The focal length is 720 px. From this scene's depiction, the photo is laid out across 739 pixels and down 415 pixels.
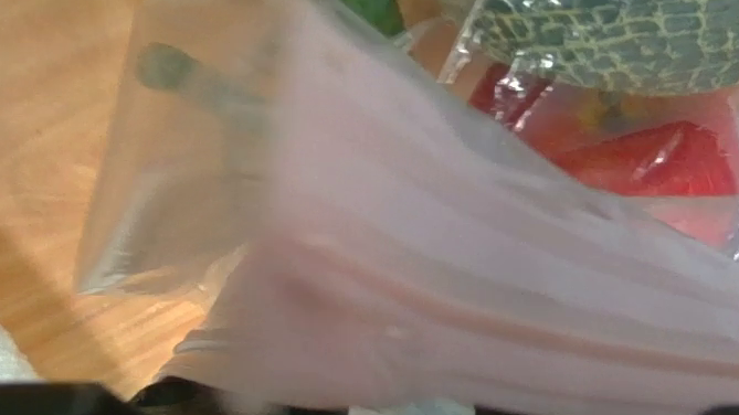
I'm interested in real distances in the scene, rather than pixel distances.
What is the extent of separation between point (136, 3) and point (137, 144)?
0.04 metres

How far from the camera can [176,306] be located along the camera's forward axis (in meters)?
0.24

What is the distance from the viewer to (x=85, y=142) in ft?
0.61

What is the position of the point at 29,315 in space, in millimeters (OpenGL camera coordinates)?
(-95, -30, -209)

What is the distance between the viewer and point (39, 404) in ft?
0.11

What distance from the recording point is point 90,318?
0.22 meters

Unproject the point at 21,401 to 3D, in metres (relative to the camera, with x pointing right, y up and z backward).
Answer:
(-0.016, -0.009, -0.034)

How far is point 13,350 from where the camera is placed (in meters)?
0.18

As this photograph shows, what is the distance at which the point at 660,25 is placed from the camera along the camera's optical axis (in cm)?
13.2

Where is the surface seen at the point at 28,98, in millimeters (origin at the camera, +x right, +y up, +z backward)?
(-80, 26, -171)

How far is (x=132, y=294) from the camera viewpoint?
22.3cm

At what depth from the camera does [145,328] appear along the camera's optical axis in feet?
0.78

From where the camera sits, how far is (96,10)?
0.548ft
